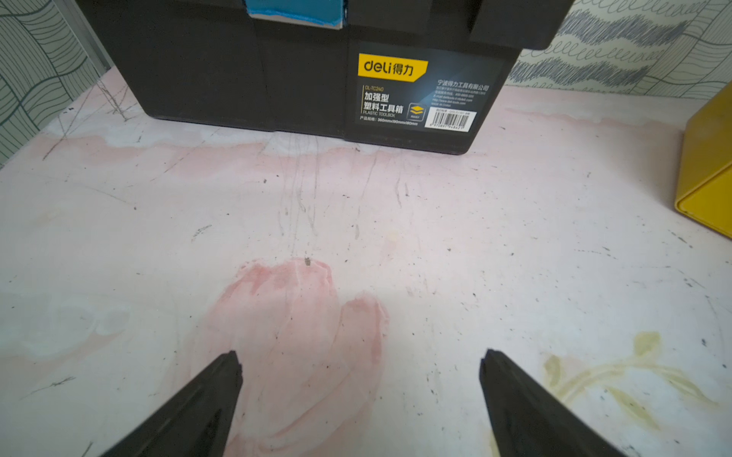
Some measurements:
how far do the fingers have to go forward to get to the yellow tag at pixel 382,67 -> Roughly 17.3 cm.
what in-plane offset gets the end effector aligned with the white barcode sticker at pixel 446,119 in the wrist cam view -> Right 7.8 cm; up 6.1 cm.
sideways and vertical correction to aim the gripper at the yellow tag at pixel 382,67? -> Right 1.7 cm; up 9.9 cm.
How much farther forward along the tool axis is the white barcode sticker at pixel 446,119 than the fingertips? -> Roughly 18.6 cm.
